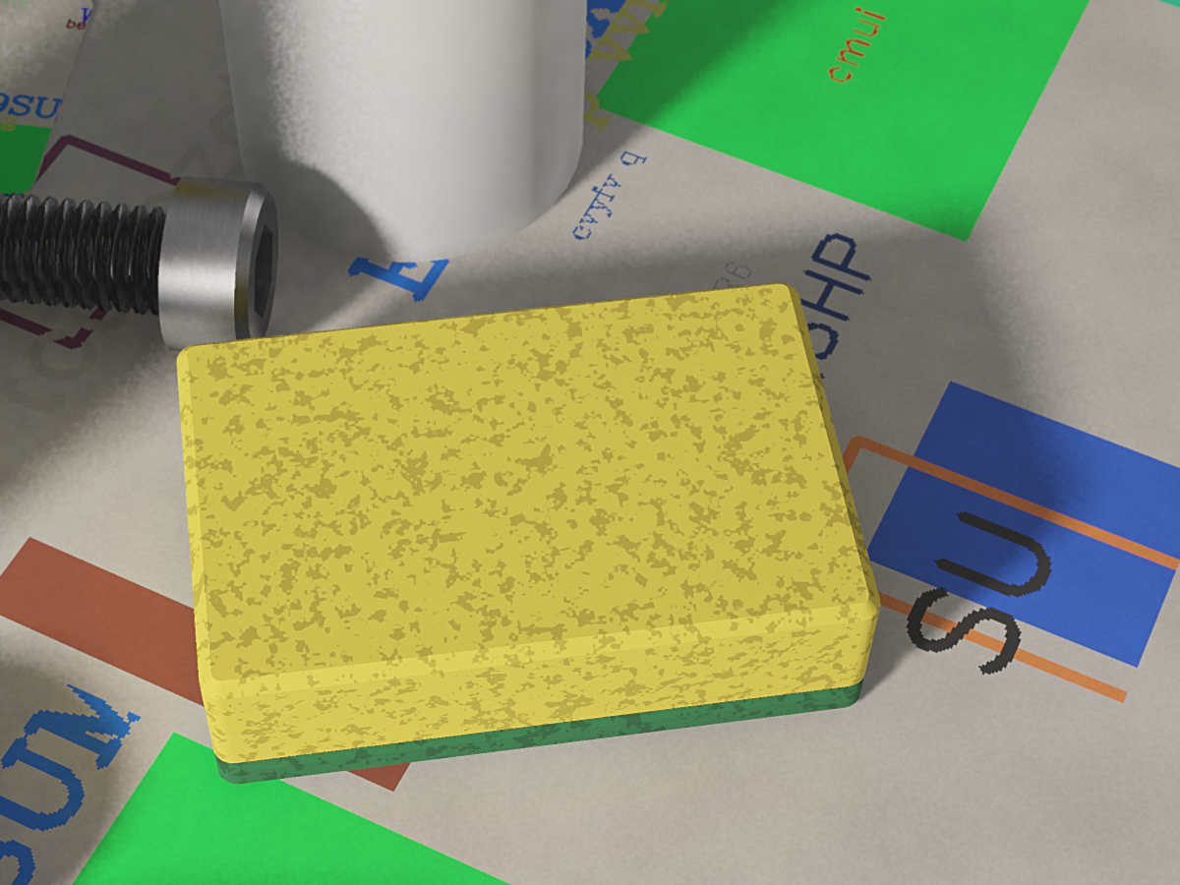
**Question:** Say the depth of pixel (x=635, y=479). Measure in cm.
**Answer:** Estimated at 38.4 centimetres.

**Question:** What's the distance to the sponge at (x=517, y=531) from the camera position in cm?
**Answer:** Looks like 37.8 centimetres.

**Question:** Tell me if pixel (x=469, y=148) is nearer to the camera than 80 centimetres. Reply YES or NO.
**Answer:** YES

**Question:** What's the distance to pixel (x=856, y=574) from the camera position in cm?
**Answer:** Close to 37.5 centimetres.

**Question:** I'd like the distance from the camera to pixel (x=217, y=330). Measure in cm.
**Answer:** Depth: 41.7 centimetres.

